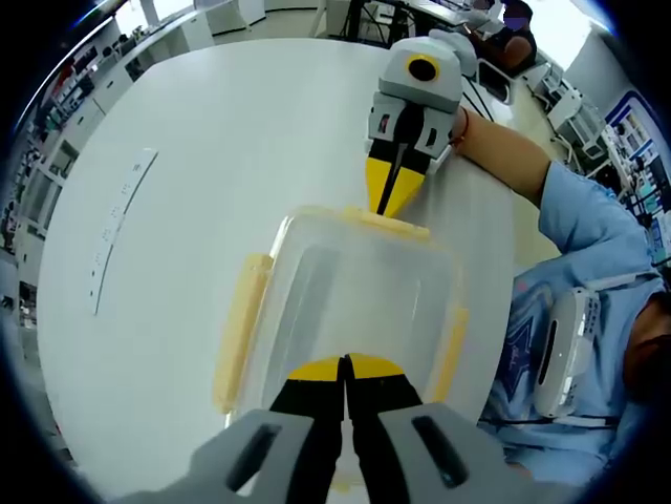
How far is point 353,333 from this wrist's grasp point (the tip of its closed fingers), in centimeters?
8.1

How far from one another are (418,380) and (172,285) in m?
0.290

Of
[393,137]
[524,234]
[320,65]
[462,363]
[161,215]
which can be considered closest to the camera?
[393,137]

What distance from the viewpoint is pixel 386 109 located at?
16.8cm

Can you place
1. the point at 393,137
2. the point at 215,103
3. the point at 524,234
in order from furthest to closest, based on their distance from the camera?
the point at 524,234 → the point at 215,103 → the point at 393,137

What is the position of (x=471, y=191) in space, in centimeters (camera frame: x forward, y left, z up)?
(25.0, -17.4, 7.9)

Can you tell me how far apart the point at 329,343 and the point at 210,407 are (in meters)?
0.161

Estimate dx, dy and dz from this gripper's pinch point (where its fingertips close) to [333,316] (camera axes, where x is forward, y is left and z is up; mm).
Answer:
(79, 4, -12)

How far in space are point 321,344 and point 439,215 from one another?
190 mm

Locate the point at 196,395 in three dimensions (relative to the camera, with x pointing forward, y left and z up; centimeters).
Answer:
(16.7, 16.0, -16.1)

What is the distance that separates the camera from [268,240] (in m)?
0.220

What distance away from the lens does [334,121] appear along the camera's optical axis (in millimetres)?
270

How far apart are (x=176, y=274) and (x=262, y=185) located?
0.483ft

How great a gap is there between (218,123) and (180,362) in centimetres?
34.0

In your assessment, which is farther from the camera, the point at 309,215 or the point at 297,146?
the point at 297,146

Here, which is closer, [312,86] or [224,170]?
[224,170]

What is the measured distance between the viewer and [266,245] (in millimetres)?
219

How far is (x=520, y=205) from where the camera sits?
1122 mm

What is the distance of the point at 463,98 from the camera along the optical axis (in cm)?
31.9

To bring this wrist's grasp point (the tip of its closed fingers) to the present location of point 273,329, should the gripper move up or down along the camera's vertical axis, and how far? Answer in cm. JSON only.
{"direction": "down", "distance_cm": 2.5}

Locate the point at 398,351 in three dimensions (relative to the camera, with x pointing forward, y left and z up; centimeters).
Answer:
(19.6, -5.7, -9.8)

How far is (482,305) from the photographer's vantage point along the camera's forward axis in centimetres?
21.1

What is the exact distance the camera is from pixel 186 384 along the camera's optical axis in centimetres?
16.9

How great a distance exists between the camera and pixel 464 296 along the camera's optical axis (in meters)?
0.213

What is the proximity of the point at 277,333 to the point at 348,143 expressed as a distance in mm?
236

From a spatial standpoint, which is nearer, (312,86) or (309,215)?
(309,215)

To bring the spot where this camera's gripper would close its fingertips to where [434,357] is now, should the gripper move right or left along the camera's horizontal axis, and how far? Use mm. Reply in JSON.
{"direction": "right", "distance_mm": 99}
